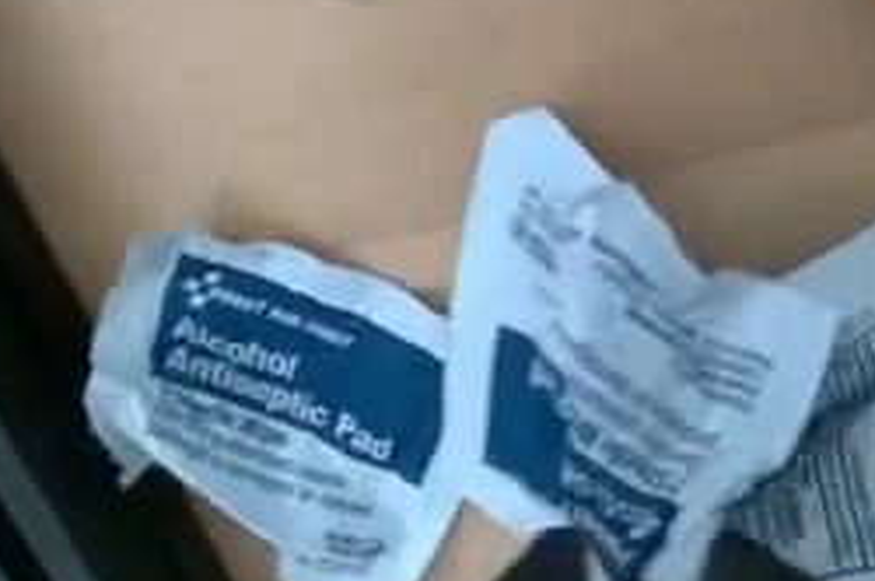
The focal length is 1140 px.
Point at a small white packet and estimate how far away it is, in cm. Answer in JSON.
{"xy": [264, 355], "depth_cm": 12.8}
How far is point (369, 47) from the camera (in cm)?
11.4
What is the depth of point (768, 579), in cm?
9.2
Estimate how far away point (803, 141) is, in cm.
10.9
